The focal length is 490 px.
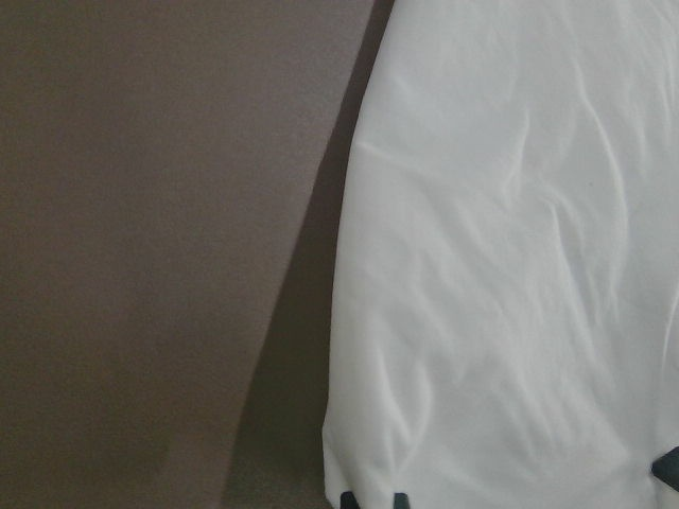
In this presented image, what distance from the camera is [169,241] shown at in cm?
15.4

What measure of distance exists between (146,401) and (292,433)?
4.9 centimetres

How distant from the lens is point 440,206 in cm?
20.4

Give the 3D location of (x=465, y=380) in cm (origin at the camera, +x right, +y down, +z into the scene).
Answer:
(5.1, 5.0, 20.0)

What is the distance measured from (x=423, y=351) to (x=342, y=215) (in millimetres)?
61

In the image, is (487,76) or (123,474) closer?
(123,474)

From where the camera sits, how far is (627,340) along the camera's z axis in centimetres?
26.9

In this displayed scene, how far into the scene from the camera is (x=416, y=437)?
0.179m

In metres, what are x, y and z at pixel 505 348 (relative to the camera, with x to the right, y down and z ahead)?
(0.072, 0.039, 0.214)

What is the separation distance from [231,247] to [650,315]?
25.0cm

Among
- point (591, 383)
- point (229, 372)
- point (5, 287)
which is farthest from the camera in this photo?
point (591, 383)

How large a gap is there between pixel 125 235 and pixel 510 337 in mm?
161

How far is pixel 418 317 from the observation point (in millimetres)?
191

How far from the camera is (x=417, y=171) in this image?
0.201m

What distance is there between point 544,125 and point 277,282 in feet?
0.546

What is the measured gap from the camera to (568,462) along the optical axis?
0.750 ft

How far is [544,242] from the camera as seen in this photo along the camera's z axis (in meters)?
0.239

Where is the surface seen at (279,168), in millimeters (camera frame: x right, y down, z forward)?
(-22, -32, 177)

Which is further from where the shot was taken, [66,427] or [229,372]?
[229,372]

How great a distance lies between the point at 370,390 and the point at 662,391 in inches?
8.46

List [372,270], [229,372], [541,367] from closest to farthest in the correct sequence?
[229,372]
[372,270]
[541,367]

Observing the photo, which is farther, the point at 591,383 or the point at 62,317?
the point at 591,383

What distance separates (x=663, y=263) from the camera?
298mm
